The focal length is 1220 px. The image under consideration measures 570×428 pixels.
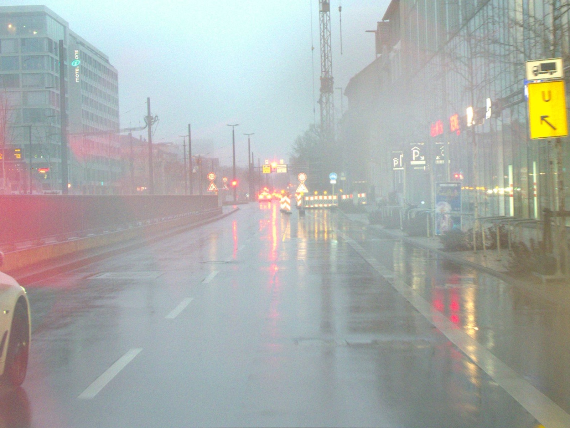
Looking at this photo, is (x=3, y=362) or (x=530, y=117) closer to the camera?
(x=3, y=362)

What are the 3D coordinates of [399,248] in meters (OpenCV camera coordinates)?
(1.86, 0.56, 19.82)

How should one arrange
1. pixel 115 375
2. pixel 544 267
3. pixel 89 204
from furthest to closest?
1. pixel 89 204
2. pixel 544 267
3. pixel 115 375

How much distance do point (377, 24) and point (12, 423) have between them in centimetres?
1314

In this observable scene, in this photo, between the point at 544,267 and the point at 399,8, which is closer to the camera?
the point at 399,8

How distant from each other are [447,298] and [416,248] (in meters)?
0.95

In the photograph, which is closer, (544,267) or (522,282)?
(522,282)

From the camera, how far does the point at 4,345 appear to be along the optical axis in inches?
339

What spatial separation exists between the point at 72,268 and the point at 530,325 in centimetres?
912

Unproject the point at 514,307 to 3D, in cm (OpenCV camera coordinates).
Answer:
(366, 149, 1951)

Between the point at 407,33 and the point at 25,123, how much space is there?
3524 cm

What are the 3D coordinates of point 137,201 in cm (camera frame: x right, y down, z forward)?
(-451, -37, 3725)

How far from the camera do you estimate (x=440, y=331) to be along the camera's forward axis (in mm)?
19686

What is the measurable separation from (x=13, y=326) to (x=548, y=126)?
12.4 m

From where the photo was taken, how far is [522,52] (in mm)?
19351

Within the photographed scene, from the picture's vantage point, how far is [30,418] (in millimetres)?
8038

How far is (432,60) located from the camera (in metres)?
19.8

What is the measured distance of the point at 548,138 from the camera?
19.4m

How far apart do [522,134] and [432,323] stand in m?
3.32

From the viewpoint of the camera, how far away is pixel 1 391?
794cm

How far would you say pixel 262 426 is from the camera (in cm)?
785

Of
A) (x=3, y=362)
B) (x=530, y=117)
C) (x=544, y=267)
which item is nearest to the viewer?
(x=3, y=362)

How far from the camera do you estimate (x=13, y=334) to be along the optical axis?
29.1 feet
